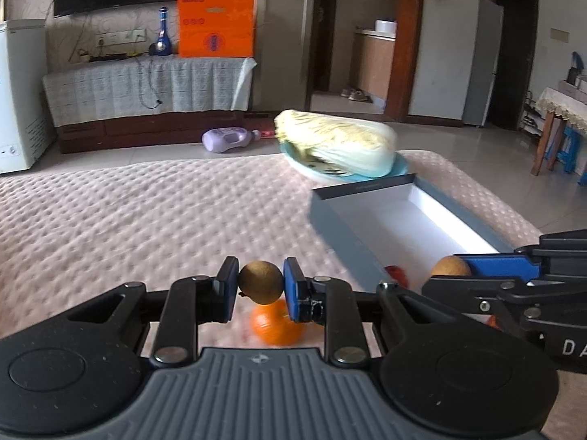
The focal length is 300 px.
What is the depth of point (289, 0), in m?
1.76
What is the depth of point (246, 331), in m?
0.22
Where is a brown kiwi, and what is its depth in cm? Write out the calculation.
Position in the image: (260, 282)
Endpoints: (260, 260), (260, 304)
Size in pixels = 304 - 260 = 44 px
Actual size ≈ 2.2 cm
Distance from the camera = focal length * actual size / size in pixels = 300 * 2.2 / 44 = 15.0 cm
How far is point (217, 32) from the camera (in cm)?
144.9
